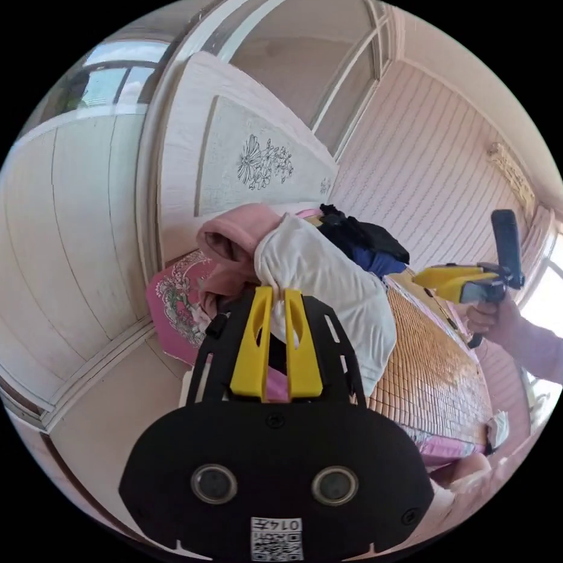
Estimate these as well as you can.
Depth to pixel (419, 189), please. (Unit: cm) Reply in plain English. In camera coordinates, pixel (419, 189) has a depth of 142.5 cm.
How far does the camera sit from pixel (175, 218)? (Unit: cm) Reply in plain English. The distance between the lens and pixel (175, 218) is 39.4 cm.
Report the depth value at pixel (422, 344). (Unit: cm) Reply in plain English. The estimated depth of pixel (422, 344) from the camera is 62.8 cm.
